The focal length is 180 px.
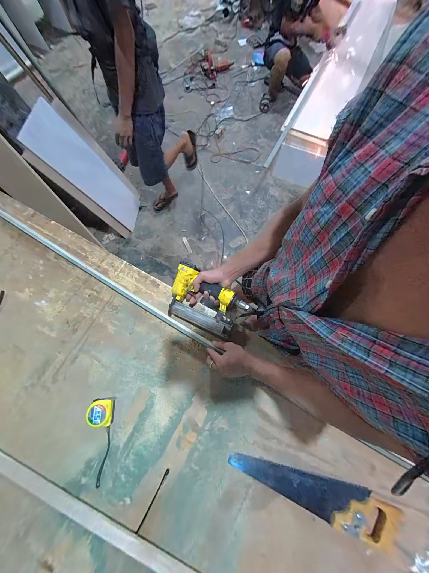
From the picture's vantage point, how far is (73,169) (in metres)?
1.21

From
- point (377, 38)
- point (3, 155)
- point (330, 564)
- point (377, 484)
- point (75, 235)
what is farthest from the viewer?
point (377, 38)

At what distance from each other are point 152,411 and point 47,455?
287mm

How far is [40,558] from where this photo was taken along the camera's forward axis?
436 millimetres

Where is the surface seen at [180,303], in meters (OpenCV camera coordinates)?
(-0.108, 0.052, 0.580)

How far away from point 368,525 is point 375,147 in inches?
31.18

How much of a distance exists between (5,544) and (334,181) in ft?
3.36

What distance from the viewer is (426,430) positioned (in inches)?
6.92

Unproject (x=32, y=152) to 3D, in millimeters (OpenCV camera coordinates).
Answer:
(-998, -731, 1010)

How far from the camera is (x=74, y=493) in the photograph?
18.60 inches

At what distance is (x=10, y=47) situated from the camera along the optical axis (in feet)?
3.34

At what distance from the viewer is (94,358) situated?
0.57 meters

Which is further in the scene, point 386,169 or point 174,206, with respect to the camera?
point 174,206

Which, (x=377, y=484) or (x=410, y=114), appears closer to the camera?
(x=410, y=114)

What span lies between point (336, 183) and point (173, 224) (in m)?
1.60

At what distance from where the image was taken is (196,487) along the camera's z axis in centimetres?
48.5

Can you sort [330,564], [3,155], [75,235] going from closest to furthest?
[330,564]
[75,235]
[3,155]

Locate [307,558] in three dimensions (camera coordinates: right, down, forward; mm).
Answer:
(226, 658, 446)

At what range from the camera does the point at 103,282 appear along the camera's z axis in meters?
0.63

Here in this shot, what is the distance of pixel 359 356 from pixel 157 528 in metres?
0.66

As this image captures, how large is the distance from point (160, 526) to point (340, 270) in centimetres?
71.6

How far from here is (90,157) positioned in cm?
128.4
